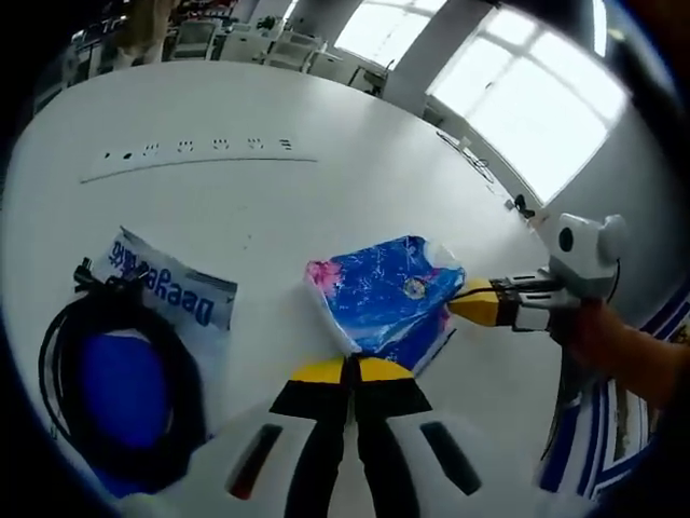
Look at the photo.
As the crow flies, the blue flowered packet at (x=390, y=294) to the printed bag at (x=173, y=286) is 13 centimetres.
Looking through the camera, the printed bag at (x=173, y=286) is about 9 centimetres away.
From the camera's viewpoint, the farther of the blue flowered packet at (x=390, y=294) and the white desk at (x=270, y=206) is the white desk.
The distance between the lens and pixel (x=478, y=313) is 17 centimetres.
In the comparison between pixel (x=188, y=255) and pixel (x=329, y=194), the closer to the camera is pixel (x=188, y=255).
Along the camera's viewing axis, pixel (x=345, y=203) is 24 centimetres out.
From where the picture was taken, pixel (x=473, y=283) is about 20 centimetres away.
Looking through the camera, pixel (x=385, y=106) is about 78 centimetres away.
